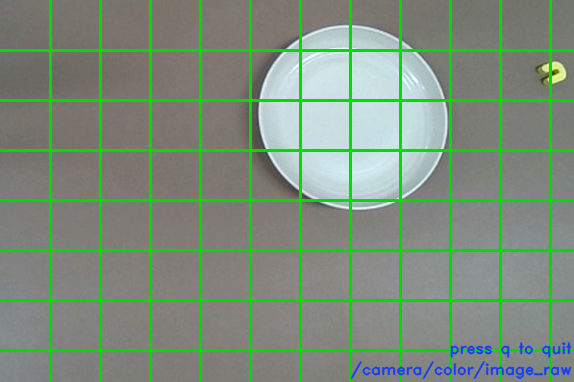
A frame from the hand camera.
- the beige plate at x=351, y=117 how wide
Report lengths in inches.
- Roughly 7.9 in.
